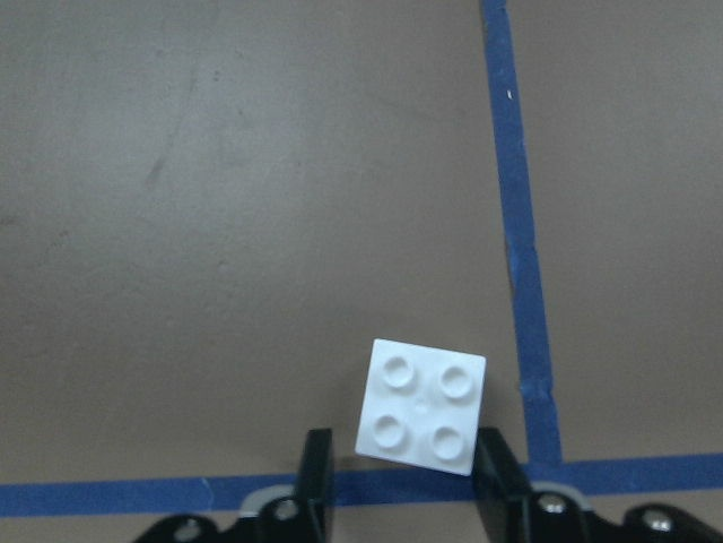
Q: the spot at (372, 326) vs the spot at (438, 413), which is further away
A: The spot at (372, 326).
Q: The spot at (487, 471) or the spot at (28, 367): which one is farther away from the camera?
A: The spot at (28, 367).
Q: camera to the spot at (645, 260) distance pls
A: About 168 millimetres.
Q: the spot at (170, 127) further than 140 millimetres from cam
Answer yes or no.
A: Yes.
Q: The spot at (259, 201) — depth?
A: About 182 millimetres.
